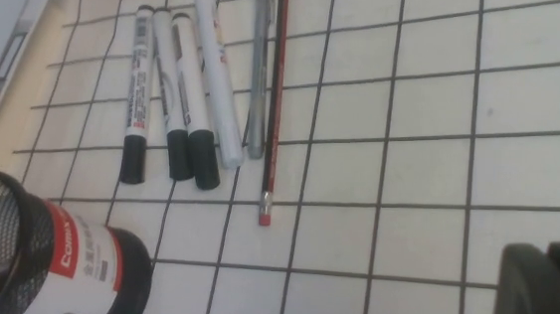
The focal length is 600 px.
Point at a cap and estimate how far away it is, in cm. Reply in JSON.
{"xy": [133, 160], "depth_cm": 40.2}
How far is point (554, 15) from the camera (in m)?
0.33
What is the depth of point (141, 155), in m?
0.41
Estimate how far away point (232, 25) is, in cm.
43.0
